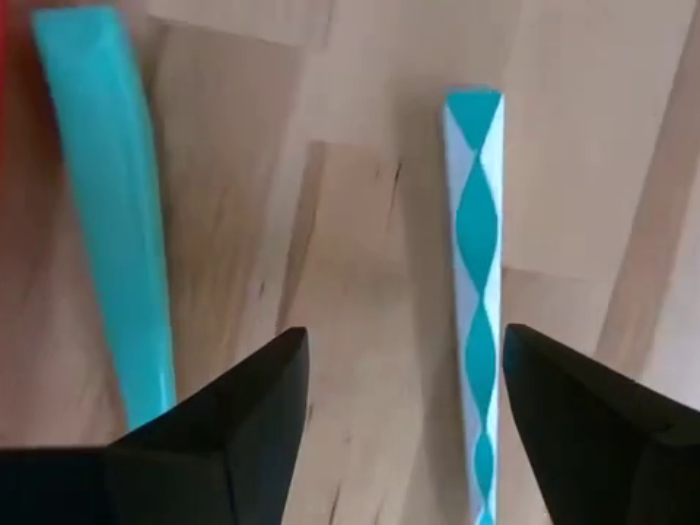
For the TCP to aim directly at the teal handle located at (80, 34), the required in-plane correction is 7.1 centimeters to the left and 6.7 centimeters up.
The teal handle located at (80, 34) lies ahead of the gripper tips, along the gripper axis, by 1.8 centimeters.
